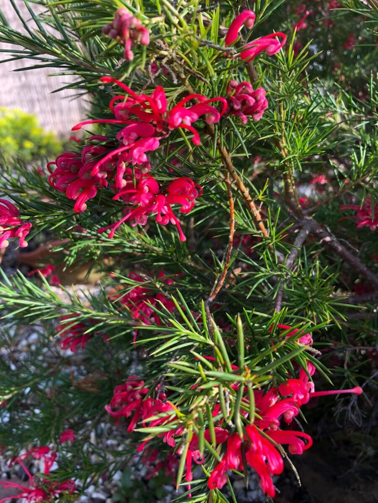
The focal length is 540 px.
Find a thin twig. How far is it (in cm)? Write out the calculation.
Position in the image: (229, 245)
Edge pixels: (211, 301), (227, 173)
Span in the image = √((227 - 211)² + (301 - 173)²) = 129 px
Physical span ≈ 6.0 cm
Distance = focal length · physical span / span in the image = 540 · 6.0 / 129 = 25.1 cm
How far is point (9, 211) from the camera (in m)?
0.242
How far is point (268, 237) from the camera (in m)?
0.278
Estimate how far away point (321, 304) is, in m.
0.267
